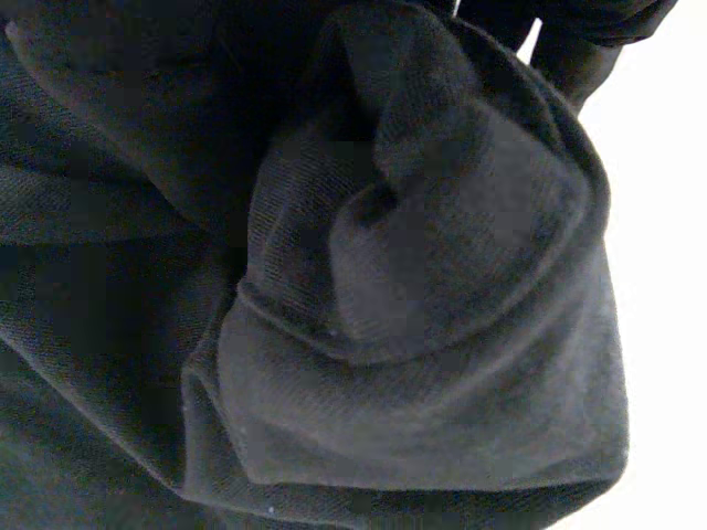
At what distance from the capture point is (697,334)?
1.905ft

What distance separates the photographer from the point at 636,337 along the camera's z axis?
1.851ft

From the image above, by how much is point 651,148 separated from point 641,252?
148 mm

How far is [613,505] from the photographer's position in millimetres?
478

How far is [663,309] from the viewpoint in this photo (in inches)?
23.06

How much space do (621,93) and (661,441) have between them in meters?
0.426

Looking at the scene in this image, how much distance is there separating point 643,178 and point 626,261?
0.115m

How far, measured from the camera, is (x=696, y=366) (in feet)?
1.849

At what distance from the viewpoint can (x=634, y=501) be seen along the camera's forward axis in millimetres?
484

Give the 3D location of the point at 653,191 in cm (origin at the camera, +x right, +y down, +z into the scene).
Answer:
(40.4, -9.3, 57.4)

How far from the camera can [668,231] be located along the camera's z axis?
0.590 m

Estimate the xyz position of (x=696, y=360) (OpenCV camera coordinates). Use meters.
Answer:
(0.456, 0.130, 0.567)

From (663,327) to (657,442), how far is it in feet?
0.493

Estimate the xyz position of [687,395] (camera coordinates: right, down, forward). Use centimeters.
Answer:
(42.9, 17.1, 54.7)

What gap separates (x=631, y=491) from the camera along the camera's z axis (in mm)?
487

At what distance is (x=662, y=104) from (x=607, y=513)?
0.483m

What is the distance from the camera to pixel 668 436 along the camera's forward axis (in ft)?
1.711
